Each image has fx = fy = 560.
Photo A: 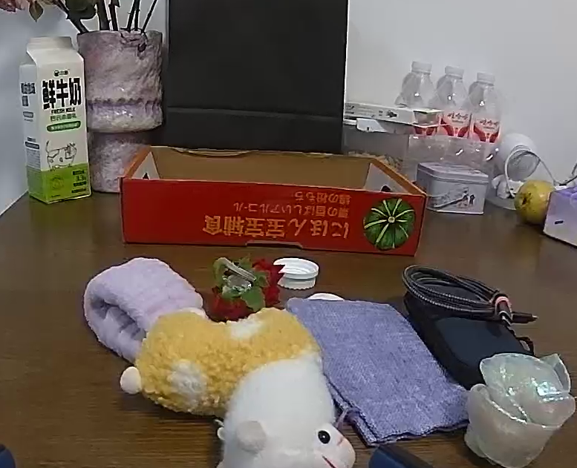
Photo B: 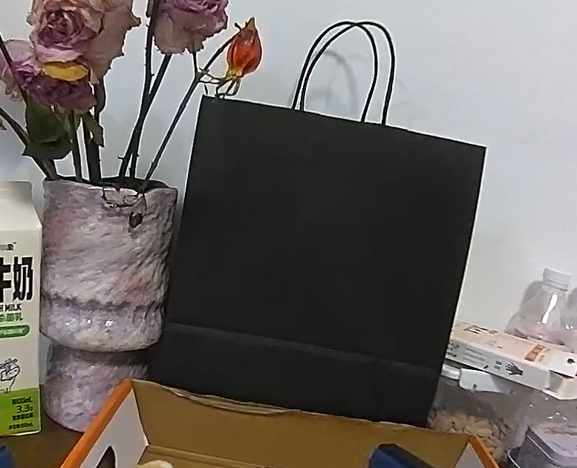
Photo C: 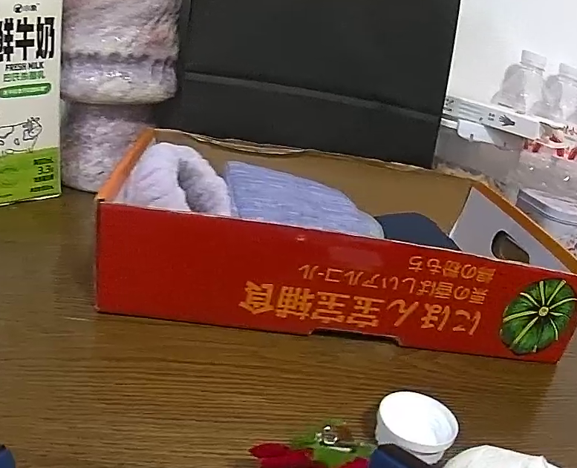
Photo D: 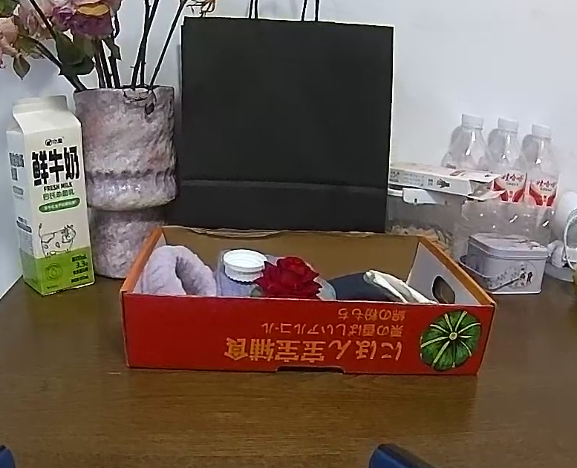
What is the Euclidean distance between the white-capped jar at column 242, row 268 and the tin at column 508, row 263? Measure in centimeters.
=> 38.8 centimetres
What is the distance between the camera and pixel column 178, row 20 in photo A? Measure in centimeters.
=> 73.2 centimetres
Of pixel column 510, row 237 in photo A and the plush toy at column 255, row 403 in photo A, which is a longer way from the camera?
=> Pixel column 510, row 237 in photo A
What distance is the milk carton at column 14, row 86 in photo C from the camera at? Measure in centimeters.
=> 42.8 centimetres
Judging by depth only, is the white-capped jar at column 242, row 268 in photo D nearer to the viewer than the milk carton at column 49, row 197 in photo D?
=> Yes
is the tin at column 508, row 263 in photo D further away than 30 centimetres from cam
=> Yes
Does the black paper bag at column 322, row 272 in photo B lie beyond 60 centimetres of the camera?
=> No
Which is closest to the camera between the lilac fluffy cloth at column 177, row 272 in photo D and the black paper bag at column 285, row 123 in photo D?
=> The lilac fluffy cloth
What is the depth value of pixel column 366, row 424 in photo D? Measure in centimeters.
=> 40.4 centimetres
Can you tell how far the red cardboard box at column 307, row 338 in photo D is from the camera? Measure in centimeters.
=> 46.0 centimetres
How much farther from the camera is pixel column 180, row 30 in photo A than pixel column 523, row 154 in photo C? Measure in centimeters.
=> 10.4 centimetres
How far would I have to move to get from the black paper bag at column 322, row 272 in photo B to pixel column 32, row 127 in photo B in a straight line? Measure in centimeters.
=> 28.0 centimetres
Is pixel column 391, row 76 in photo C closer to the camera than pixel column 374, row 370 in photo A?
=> No
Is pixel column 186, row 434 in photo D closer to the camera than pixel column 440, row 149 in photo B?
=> Yes
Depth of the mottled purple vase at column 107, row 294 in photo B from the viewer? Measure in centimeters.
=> 45.1 centimetres
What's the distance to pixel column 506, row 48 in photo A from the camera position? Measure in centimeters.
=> 91.5 centimetres
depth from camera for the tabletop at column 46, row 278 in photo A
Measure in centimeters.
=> 47.2 centimetres
